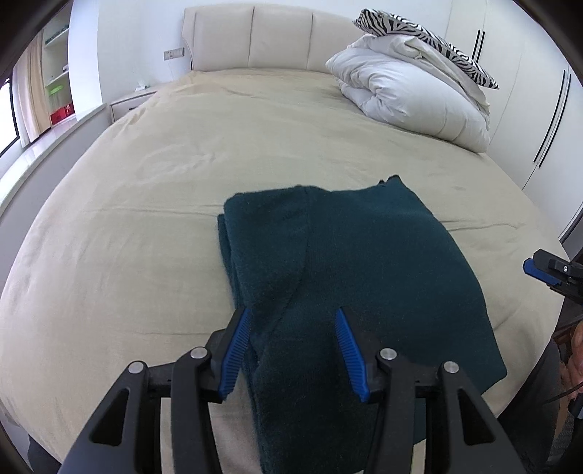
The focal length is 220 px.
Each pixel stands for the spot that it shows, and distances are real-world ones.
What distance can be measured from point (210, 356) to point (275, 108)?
61.2 cm

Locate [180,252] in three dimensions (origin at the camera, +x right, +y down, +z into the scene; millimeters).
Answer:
(-99, -1, 185)

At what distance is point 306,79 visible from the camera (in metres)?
1.077

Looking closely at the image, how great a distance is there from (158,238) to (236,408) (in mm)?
165

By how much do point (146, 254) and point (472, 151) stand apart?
3.683ft

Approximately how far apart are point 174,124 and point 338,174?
0.381 meters

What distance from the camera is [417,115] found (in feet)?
1.680

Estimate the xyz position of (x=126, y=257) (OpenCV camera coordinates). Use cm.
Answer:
(-15.7, 0.4, 17.2)

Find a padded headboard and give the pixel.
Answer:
[254,37]

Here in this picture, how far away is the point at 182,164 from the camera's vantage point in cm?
27.8

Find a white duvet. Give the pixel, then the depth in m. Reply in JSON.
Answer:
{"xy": [411, 98], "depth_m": 0.475}

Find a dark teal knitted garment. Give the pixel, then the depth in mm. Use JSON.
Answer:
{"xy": [357, 263], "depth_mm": 166}

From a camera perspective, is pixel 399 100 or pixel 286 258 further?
pixel 399 100

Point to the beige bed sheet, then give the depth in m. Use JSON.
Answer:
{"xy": [182, 175], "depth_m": 0.262}

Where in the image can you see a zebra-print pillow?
(430, 39)

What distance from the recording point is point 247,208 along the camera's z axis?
186mm

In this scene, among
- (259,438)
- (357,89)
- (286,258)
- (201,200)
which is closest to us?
(259,438)

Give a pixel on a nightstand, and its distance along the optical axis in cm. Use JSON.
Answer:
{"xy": [127, 104], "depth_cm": 105.9}

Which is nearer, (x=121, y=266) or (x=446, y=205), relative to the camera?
(x=121, y=266)

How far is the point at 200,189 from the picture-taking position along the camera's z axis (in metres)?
0.246

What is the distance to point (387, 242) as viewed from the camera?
18.1cm

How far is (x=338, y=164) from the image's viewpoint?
329 mm

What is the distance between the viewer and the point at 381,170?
34.4 centimetres
